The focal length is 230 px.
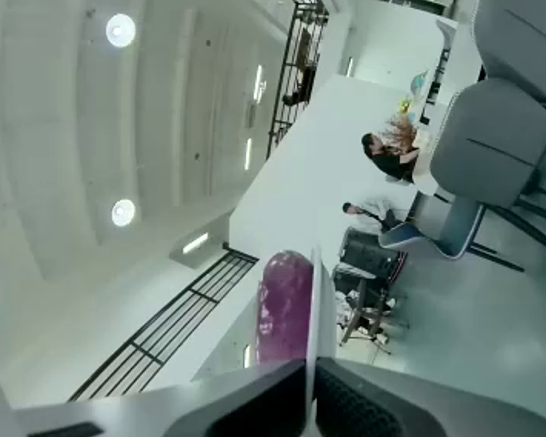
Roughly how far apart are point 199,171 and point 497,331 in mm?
8132

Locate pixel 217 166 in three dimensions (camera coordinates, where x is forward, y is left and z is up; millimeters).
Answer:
(8400, 1986, 1846)

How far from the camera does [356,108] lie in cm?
355.9

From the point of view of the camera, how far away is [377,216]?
355.7cm

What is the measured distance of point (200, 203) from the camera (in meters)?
8.130

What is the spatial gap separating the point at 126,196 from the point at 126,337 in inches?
141.89

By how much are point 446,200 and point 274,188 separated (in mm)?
3225

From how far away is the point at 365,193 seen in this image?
3.895 meters

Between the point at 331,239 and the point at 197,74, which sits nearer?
the point at 331,239

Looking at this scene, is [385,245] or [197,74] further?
[197,74]

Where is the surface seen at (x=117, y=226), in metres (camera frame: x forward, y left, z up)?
(5.747, 4.096, -0.128)

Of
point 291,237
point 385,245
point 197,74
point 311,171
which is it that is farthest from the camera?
point 197,74

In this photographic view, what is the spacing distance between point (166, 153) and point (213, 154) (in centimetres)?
184.4

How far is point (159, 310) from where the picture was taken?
425.2 cm

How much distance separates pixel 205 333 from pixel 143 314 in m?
1.458

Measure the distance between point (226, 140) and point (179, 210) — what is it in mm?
2881

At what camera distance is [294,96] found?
5.685 metres

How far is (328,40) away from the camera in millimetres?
4594

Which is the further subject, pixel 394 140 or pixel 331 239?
pixel 331 239

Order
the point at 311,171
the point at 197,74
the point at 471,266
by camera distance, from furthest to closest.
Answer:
the point at 197,74, the point at 311,171, the point at 471,266

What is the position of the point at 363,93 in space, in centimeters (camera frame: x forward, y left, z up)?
(342.3, -139.4, 208.3)

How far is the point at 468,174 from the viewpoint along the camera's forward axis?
627 mm

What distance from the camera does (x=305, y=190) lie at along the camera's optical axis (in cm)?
446.1
